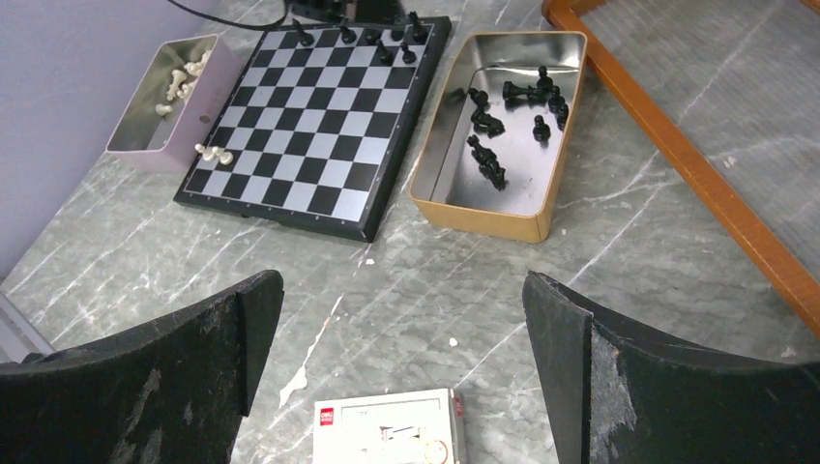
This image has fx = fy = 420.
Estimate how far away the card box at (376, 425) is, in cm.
32.1
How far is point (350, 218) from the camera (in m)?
0.411
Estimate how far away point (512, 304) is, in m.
0.344
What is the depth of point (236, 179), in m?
0.487
